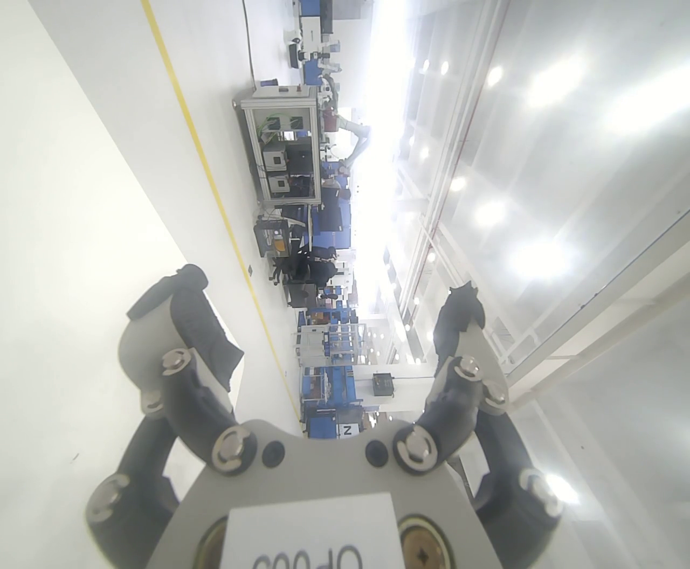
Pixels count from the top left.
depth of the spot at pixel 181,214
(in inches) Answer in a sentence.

The spot at pixel 181,214 is at a depth of 65.3 inches.

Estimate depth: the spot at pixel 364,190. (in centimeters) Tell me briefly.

The spot at pixel 364,190 sits 583.5 centimeters from the camera.

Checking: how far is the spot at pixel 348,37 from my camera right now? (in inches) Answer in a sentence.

The spot at pixel 348,37 appears at a camera distance of 182.9 inches.

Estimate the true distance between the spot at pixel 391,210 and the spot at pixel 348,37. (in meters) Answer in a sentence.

The vector from the spot at pixel 391,210 to the spot at pixel 348,37 has a length of 3.472 meters.

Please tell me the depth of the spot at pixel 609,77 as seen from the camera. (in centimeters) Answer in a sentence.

The z-distance from the camera to the spot at pixel 609,77 is 265.4 centimeters.

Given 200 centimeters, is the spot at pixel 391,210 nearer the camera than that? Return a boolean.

False

